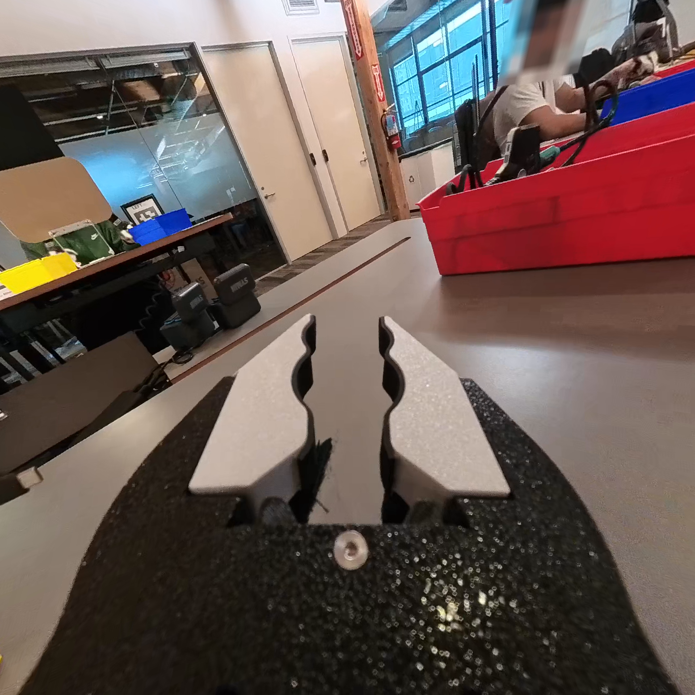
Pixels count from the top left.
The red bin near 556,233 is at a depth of 12 inches.
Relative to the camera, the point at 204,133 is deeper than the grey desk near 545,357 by 121 inches.
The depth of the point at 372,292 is 18 inches.
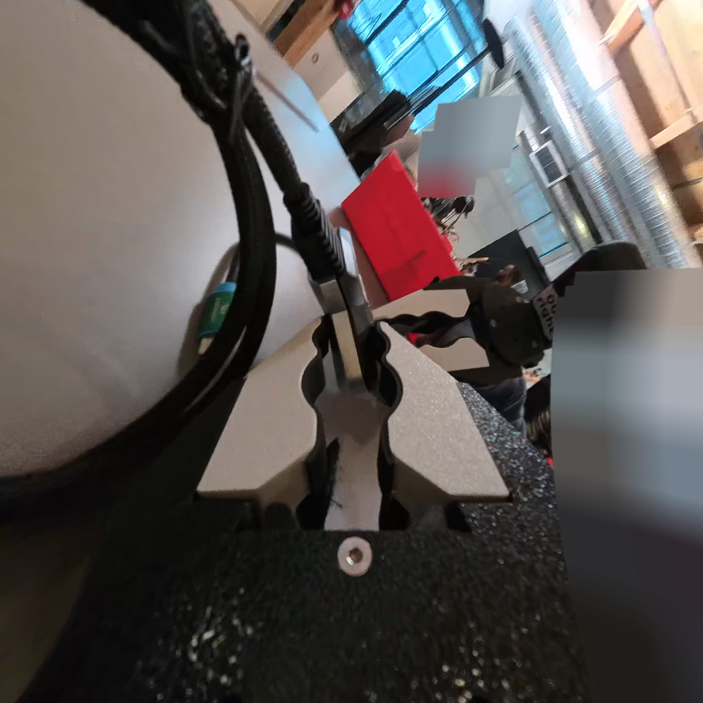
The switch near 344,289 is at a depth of 5 inches.
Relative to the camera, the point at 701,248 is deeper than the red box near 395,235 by 133 inches.
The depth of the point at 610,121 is 135 inches.
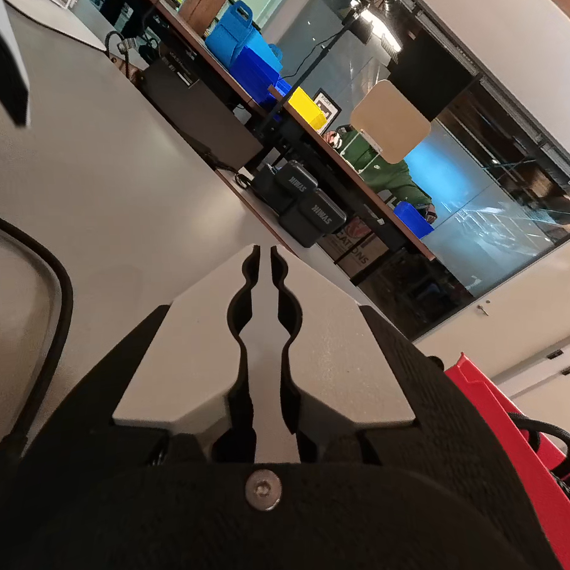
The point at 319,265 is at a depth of 21 inches.
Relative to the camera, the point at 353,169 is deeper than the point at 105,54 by 46 inches.
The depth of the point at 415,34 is 127 inches.
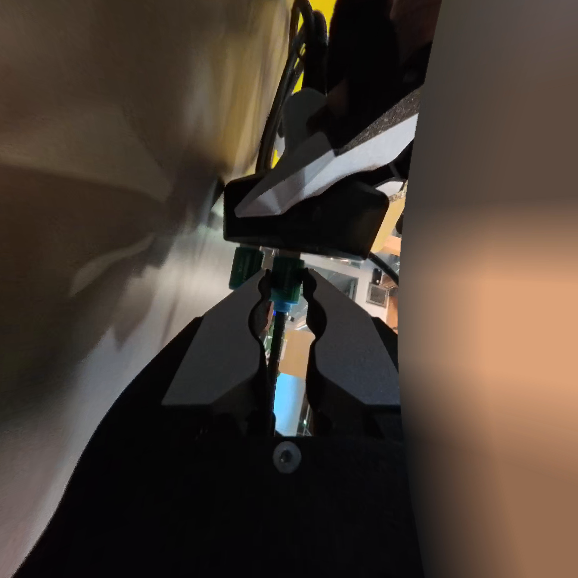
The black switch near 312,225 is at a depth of 5 inches.
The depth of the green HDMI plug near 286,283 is 5 inches.
